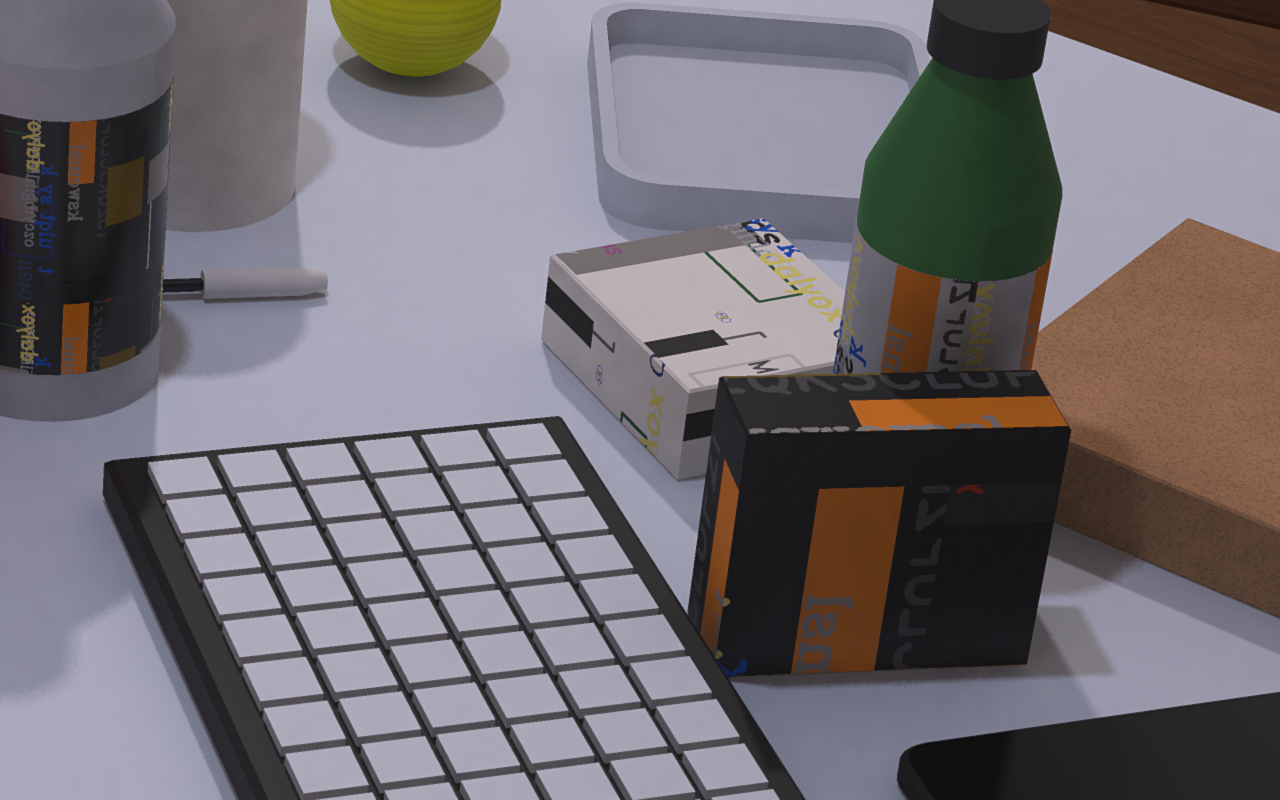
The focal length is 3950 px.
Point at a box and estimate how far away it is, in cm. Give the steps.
Position in the image: (876, 520)
Edges: (699, 527), (1054, 519)
Apparent span = √((1054 - 699)² + (527 - 519)²) = 355 px
Actual span ≈ 9.1 cm
Distance = focal length × actual span / apparent span = 3950 × 9.1 / 355 = 101.3 cm
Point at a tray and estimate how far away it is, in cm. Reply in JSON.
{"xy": [741, 114], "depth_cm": 129.3}
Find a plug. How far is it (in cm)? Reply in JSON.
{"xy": [251, 282], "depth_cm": 115.6}
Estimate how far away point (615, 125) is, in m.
1.248
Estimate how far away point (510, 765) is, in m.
0.947
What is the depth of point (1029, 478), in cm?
100.5
